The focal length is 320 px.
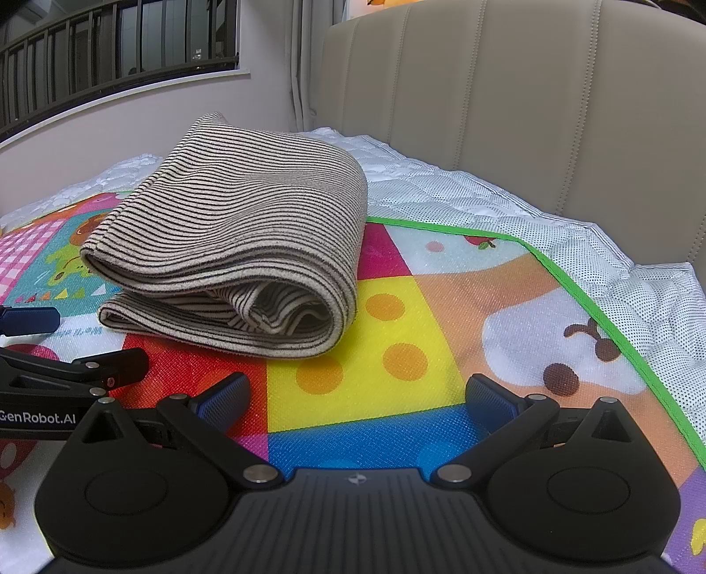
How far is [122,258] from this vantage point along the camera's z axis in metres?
0.135

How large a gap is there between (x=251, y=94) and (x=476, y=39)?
5.255 feet

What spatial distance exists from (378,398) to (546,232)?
268 millimetres

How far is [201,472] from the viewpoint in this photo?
5.1 centimetres

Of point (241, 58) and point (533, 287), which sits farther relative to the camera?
point (241, 58)

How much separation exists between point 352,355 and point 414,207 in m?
0.213

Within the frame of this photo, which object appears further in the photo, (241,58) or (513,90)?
(241,58)

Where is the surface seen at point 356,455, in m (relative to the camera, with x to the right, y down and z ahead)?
(0.000, 0.065, 0.122)

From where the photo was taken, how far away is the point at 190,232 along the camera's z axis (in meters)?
0.157

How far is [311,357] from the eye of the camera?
15.0 centimetres

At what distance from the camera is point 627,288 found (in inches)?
8.30

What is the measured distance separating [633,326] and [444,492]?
0.740 ft

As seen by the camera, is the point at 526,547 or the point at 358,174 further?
the point at 358,174

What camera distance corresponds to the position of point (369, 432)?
0.131m

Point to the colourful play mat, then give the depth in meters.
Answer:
[397,318], 0.186 meters

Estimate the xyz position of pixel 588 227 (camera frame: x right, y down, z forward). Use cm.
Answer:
(27.2, -8.2, 29.9)

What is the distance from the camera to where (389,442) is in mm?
127

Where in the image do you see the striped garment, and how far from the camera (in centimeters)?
[247, 230], 14.5 centimeters

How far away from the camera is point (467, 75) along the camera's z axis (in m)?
0.393
